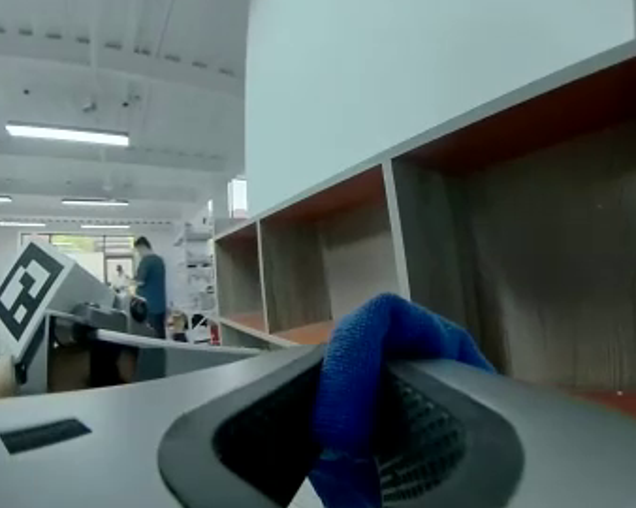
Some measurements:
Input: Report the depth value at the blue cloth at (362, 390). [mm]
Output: Approximately 92 mm.
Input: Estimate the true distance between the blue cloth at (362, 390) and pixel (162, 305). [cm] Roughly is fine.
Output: 396 cm
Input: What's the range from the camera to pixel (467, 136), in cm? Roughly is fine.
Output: That's 21 cm.
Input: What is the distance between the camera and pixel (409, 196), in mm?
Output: 258 mm from the camera.
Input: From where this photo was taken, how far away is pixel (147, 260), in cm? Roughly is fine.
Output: That's 338 cm.
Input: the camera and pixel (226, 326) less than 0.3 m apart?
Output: No.
